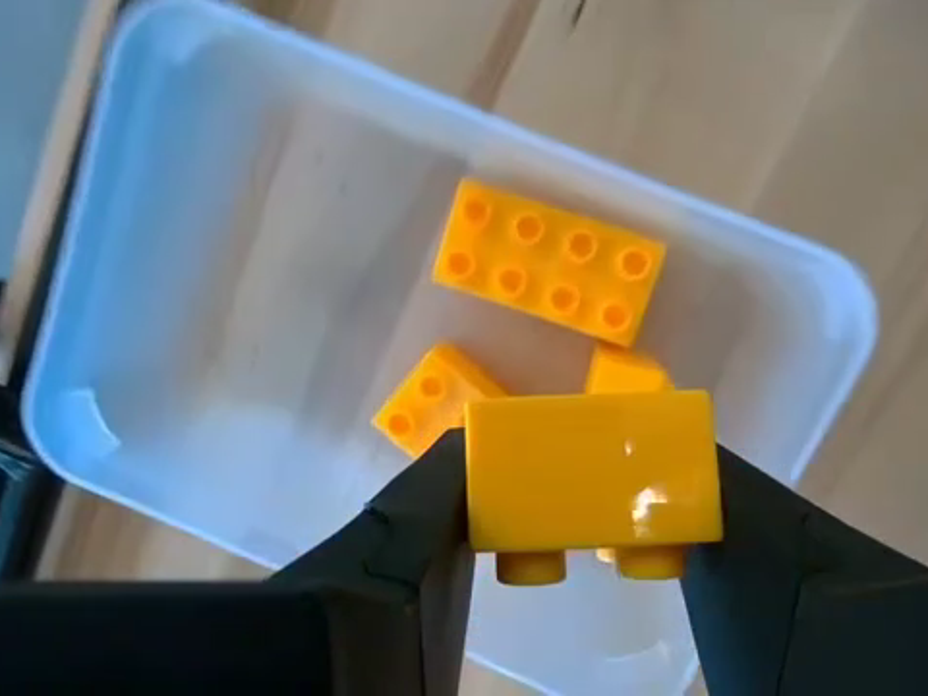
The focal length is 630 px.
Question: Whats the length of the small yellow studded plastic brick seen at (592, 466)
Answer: About 3.1 cm.

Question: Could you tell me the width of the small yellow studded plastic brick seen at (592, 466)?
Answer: About 1.9 cm.

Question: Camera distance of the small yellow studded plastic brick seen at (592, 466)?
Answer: About 7.9 cm.

